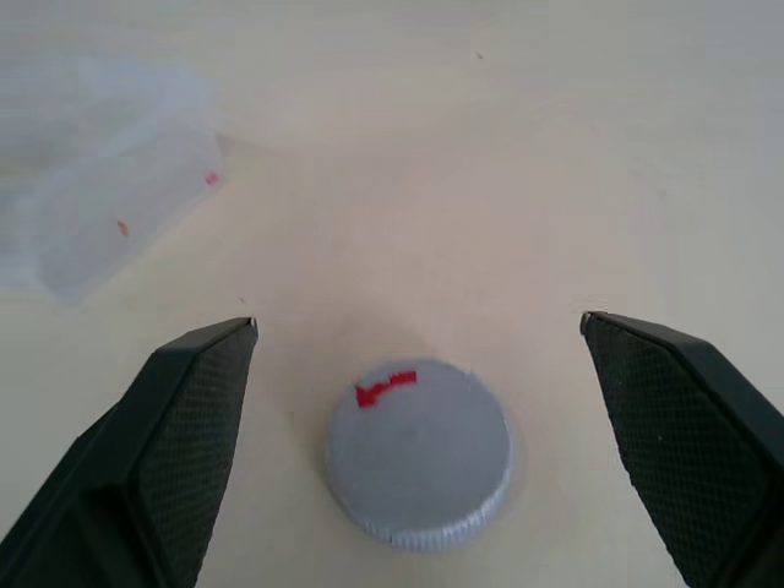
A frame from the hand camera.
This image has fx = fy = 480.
More than 100 mm wide: is that true of the silver lid? (Y/N) -> N
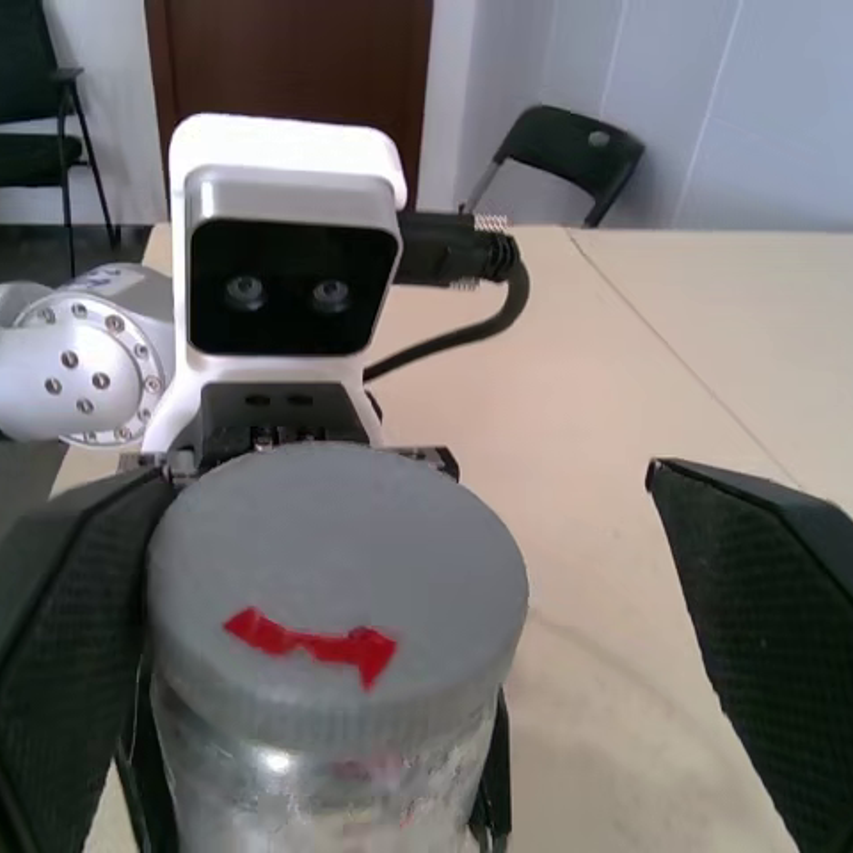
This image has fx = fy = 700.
More than 87 mm wide: is that true of the grey ribbed lid? (Y/N) -> N
